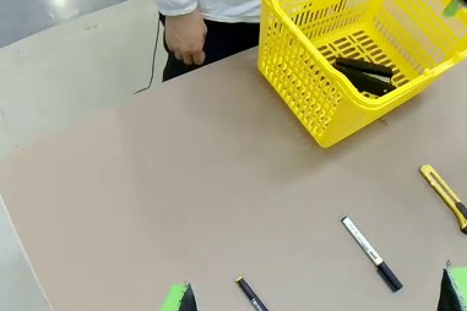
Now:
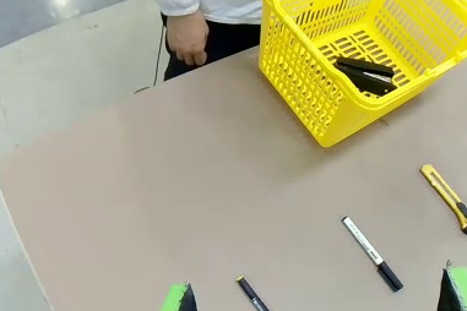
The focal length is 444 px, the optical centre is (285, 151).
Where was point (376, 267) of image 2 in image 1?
[376, 267]
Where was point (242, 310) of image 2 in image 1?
[241, 310]
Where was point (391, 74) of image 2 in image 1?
[390, 74]
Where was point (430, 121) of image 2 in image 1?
[429, 121]
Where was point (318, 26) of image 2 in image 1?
[317, 26]
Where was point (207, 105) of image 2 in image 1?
[206, 106]
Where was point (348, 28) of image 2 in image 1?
[347, 29]
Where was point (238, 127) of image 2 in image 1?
[237, 128]
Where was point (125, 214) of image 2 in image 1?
[125, 215]
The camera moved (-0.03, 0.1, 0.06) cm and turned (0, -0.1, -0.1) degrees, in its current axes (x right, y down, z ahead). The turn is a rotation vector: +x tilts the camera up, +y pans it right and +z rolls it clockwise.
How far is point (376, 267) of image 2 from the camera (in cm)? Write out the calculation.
Same point in image 1: (376, 267)
Lens distortion: too large to triangulate
Depth ≈ 64.1 cm
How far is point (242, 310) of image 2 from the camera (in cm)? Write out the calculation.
Same point in image 1: (241, 310)
Lens distortion: too large to triangulate
Depth ≈ 56.1 cm
